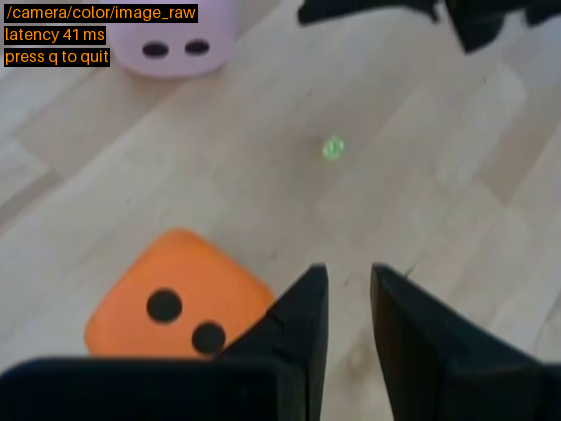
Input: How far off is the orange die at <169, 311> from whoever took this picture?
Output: about 0.199 m
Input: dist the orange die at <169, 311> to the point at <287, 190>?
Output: about 0.146 m
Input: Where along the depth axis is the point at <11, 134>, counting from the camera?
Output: about 0.271 m
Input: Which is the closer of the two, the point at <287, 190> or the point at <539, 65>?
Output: the point at <287, 190>
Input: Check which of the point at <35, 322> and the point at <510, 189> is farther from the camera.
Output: the point at <510, 189>
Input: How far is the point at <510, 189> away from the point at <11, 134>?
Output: about 0.428 m
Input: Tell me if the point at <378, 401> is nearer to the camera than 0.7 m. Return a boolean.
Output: true
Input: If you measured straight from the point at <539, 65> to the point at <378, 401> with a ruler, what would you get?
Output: about 0.405 m
